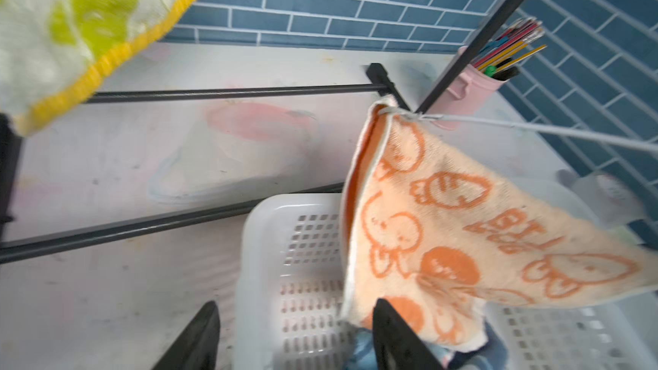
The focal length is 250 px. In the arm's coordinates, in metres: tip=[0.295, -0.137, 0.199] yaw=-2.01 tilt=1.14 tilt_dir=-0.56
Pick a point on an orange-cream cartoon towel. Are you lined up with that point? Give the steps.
Orange-cream cartoon towel: at (451, 242)
Spot straight below the gripper: (261, 329)
Offset right in the image ~ 0.150 m
Offset up in the image ~ 0.059 m
Image right, in the arm's axes = (cos(yaw), sin(yaw)) = (cos(-2.01), sin(-2.01)) = (-0.425, -0.905)
Image up, in the arm's axes = (-sin(yaw), cos(yaw)) = (0.905, -0.425)
Move = offset right * image right + offset up * image up = 0.150 * (-0.425, -0.905) + 0.059 * (0.905, -0.425) = (-0.010, -0.161) m
Target = tip + move = (0.295, -0.137) + (-0.010, -0.161) = (0.285, -0.298) m
Distance to move = sqrt((-0.010)**2 + (-0.161)**2) = 0.161 m
Lined up (within 0.02 m)? 0.161 >= 0.02, so no
